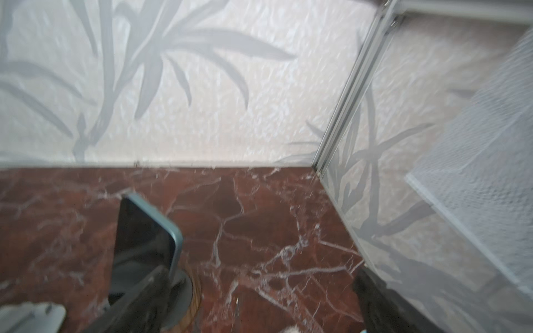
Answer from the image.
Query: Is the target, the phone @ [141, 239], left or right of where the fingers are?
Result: Left
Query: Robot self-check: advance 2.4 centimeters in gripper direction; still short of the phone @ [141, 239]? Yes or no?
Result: Yes
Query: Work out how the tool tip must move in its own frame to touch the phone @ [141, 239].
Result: Left by 10.2 centimeters, then down by 3.9 centimeters, then forward by 6.0 centimeters
